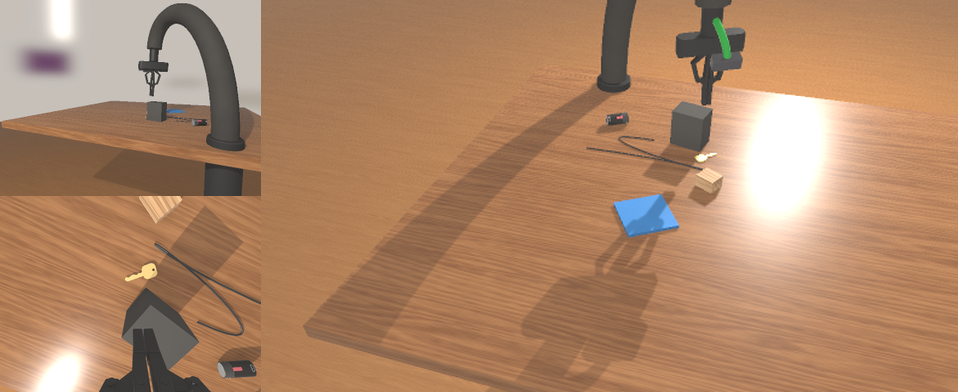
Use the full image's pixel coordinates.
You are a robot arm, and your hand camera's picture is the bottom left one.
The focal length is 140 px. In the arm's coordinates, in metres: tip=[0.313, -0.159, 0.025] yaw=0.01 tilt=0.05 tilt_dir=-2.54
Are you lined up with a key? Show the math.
Key: at (144, 272)
Spot straight below the gripper: (142, 321)
Offset right in the image ≈ 0.006 m
Offset up in the image ≈ 0.045 m
Image right, in the arm's axes = (cos(yaw), sin(yaw)) = (cos(0.01), sin(0.01)) = (1.000, 0.010)
Image up, in the arm's axes = (-sin(yaw), cos(yaw)) = (-0.010, 1.000)
Move = offset right * image right + offset up * image up = 0.006 * (1.000, 0.010) + 0.045 * (-0.010, 1.000) = (0.006, 0.045) m
Target = tip + move = (0.313, -0.159) + (0.006, 0.045) = (0.319, -0.114) m
Distance to move = sqrt(0.006^2 + 0.045^2) = 0.045 m
Lined up (within 0.02 m)? 0.045 >= 0.02, so no
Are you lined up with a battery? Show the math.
Battery: at (236, 369)
Spot straight below the gripper: (142, 321)
Offset right in the image ≈ 0.162 m
Offset up in the image ≈ -0.119 m
Image right, in the arm's axes = (cos(yaw), sin(yaw)) = (cos(0.01), sin(0.01)) = (1.000, 0.010)
Image up, in the arm's axes = (-sin(yaw), cos(yaw)) = (-0.010, 1.000)
Move = offset right * image right + offset up * image up = 0.162 * (1.000, 0.010) + (-0.119) * (-0.010, 1.000) = (0.163, -0.117) m
Target = tip + move = (0.313, -0.159) + (0.163, -0.117) = (0.476, -0.276) m
Distance to move = sqrt(0.163^2 + (-0.117)^2) = 0.201 m
Lined up (within 0.02 m)? 0.201 >= 0.02, so no
